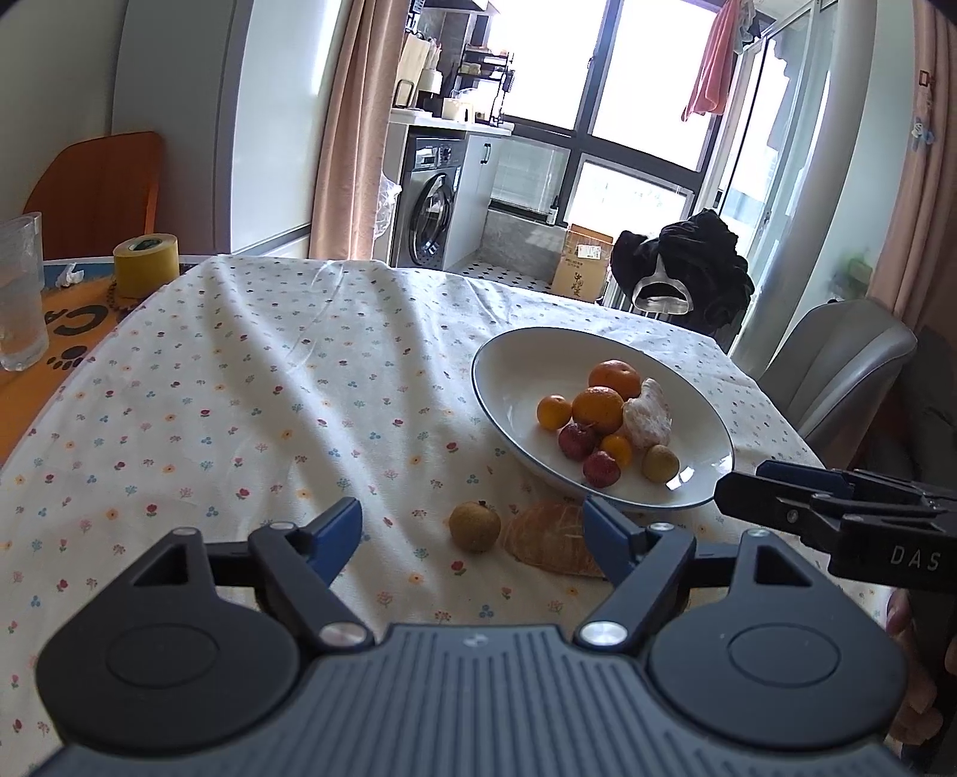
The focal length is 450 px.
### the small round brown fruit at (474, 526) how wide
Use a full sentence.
The width across the small round brown fruit at (474, 526) works out to 2.8 cm.

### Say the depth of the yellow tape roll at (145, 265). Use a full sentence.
The distance between the lens and the yellow tape roll at (145, 265) is 36.1 cm.

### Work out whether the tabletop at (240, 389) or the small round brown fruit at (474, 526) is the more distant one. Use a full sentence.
As for the tabletop at (240, 389) and the small round brown fruit at (474, 526), the farther away is the tabletop.

